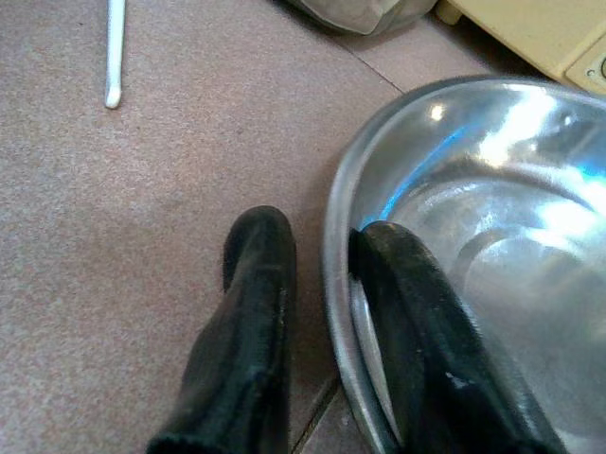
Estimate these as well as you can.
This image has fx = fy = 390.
- What distance is the spot at [575, 363] from the camera at? Answer in a sentence.
- It's about 121 millimeters away.
- The spot at [144, 381] and the spot at [40, 63]: which of them is farther from the lens? Tell me briefly.
- Probably the spot at [40, 63].
- Out of the spot at [188, 206] and the spot at [99, 390], which is closer in? Tell me briefly.
- The spot at [99, 390], I think.
- What's the distance between the spot at [575, 322] and the spot at [575, 363]? Tell me briefly.
- Straight line: 16 millimeters.
- Which has the lower depth value, the spot at [575, 322] or the spot at [214, 297]? Tell me briefly.
- The spot at [214, 297], it seems.
